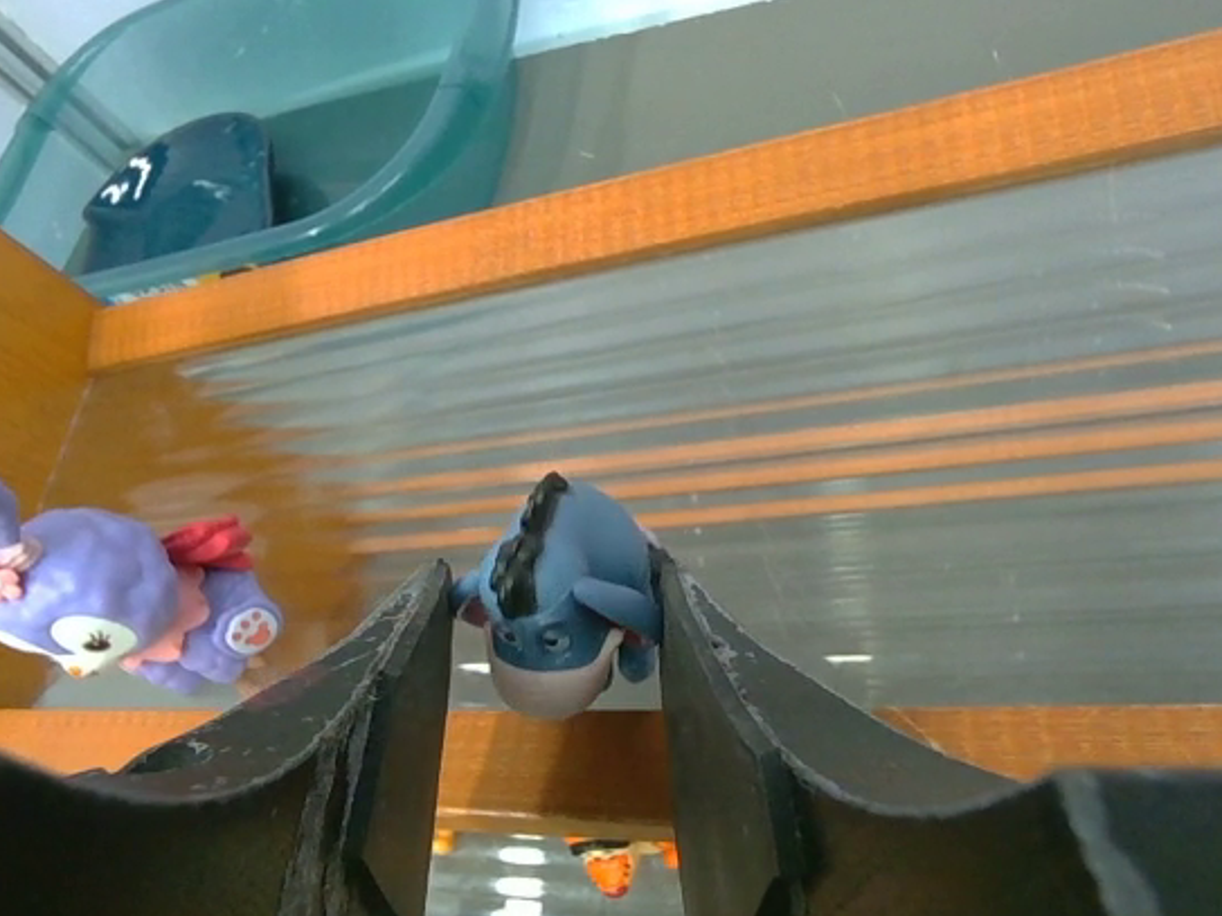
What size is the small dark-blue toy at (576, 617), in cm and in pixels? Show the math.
Physical size ≈ 3.1 cm
Opposite edges: (518, 514), (611, 679)
Size in pixels = √((611 - 518)² + (679 - 514)²) = 189 px
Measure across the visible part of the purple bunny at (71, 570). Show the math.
Physical size ≈ 2.9 cm
Opposite edges: (55, 661), (82, 510)
Size in pixels = √((82 - 55)² + (661 - 510)²) = 153 px
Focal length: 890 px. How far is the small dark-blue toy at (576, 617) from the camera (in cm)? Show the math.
Distance = focal length × physical size / size in pixels = 890 × 3.1 / 189 = 14.6 cm
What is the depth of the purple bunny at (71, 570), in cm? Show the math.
Distance = focal length × physical size / size in pixels = 890 × 2.9 / 153 = 16.9 cm
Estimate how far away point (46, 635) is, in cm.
15.9
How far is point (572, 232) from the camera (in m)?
0.210
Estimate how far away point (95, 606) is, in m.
0.157
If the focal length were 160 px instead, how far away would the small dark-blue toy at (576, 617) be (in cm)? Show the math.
Distance = focal length × physical size / size in pixels = 160 × 3.1 / 189 = 2.6 cm
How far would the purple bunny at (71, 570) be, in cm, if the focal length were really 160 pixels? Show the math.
Distance = focal length × physical size / size in pixels = 160 × 2.9 / 153 = 3.0 cm
